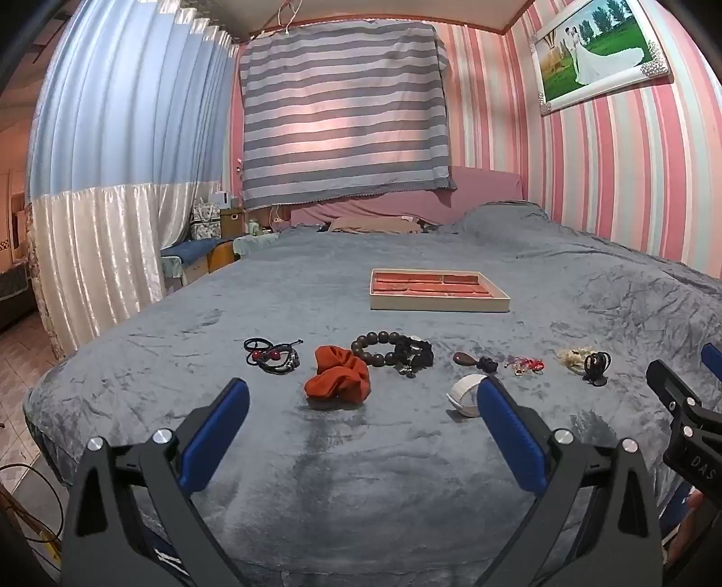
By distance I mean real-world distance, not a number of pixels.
Q1. Judging from the image, how far is pixel (x=493, y=255) from pixel (x=220, y=214)?
A1. approx 6.9 ft

Q2. Judging from the image, how far is pixel (x=322, y=331) from pixel (x=549, y=342)?
A2. approx 1.4 ft

Q3. Judging from the image, how far is pixel (x=530, y=182) from pixel (x=444, y=84)?
A3. approx 3.7 ft

Q4. Tell me if pixel (x=220, y=214) is farther away than pixel (x=493, y=255).
A4. Yes.

Q5. What's the distance from my viewpoint to pixel (x=549, y=342)?
A5. It's about 1.4 ft away.

Q6. How much more distant from the viewpoint is pixel (x=444, y=84) than pixel (x=322, y=331)?
A6. The gap is 4.4 ft.

Q7. How far away does pixel (x=481, y=166) sit from the point where this was shot?
A7. Around 6.9 ft.

